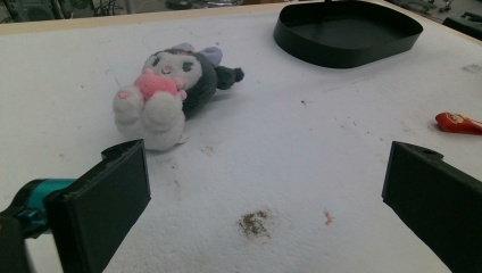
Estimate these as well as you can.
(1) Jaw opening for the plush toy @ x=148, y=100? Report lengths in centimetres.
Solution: 4.6 centimetres.
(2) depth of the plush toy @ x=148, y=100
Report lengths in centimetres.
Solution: 17.3 centimetres.
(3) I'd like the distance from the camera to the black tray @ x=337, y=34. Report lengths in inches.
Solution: 17.1 inches.
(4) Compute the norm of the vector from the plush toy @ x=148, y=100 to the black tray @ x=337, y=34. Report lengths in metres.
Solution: 0.383 metres.
